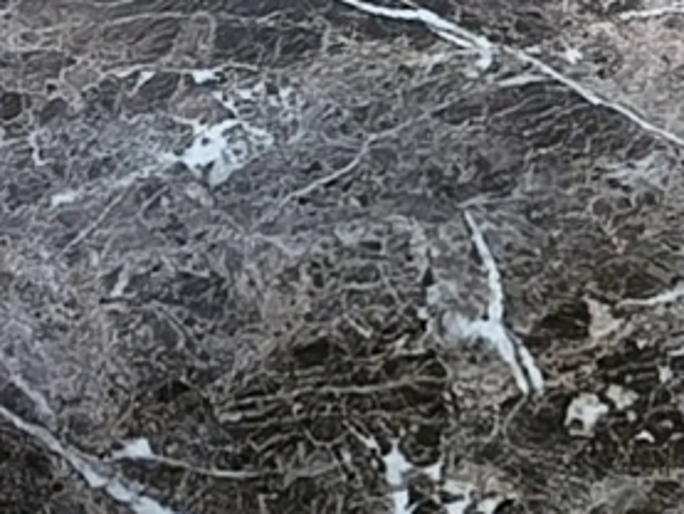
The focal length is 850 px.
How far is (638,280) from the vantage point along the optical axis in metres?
0.298

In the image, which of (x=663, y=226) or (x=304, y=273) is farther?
(x=663, y=226)

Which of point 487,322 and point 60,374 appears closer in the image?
point 60,374

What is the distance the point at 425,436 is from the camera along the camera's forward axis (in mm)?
262

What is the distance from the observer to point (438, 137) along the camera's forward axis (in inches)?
12.58

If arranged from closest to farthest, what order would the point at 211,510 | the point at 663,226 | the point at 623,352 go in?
the point at 211,510 → the point at 623,352 → the point at 663,226

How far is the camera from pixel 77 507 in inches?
9.44

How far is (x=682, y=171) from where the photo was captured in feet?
1.069

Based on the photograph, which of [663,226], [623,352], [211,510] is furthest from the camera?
[663,226]

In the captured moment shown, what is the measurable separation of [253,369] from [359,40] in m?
0.147

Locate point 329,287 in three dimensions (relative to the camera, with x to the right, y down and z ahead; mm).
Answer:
(-4, 10, 284)

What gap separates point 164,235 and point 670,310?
18.3cm

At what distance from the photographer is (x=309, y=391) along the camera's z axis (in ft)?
0.872

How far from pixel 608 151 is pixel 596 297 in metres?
0.068

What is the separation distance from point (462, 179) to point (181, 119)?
0.107 meters

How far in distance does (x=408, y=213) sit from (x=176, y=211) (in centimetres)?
8.2

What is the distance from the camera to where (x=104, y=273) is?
0.913ft

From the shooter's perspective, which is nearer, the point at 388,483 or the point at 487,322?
the point at 388,483

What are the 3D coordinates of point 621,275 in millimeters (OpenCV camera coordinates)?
(102, 7, 298)

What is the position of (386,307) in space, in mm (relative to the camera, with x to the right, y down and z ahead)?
(15, 17, 283)

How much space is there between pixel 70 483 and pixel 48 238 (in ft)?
0.279

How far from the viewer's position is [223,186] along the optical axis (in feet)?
0.981

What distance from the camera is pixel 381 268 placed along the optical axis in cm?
29.0
